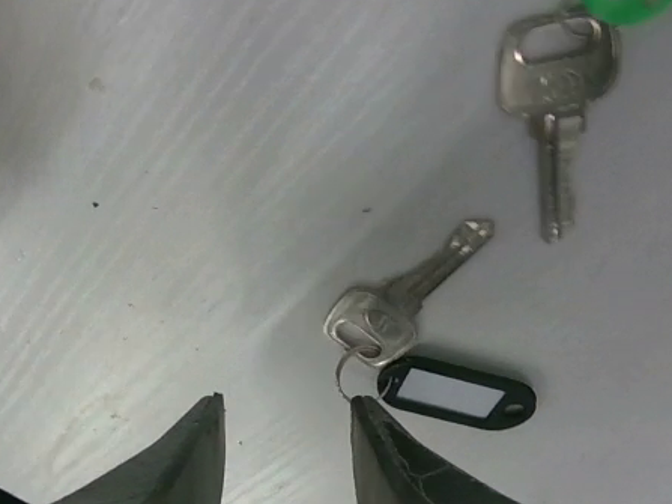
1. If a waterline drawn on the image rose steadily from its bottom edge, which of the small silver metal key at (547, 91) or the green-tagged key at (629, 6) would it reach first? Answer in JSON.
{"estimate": "the small silver metal key"}
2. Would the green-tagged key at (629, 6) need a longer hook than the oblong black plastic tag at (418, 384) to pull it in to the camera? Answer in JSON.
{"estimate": "no"}
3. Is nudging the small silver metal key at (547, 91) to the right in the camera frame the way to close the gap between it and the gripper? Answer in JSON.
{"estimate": "no"}
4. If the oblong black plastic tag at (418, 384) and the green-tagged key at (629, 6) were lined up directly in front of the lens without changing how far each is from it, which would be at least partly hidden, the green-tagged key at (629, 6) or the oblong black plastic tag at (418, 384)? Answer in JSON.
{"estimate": "the oblong black plastic tag"}
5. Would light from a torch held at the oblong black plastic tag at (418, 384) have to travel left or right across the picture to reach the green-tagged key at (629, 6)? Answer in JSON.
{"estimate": "right"}
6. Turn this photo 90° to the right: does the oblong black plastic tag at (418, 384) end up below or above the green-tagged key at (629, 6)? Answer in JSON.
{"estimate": "above"}
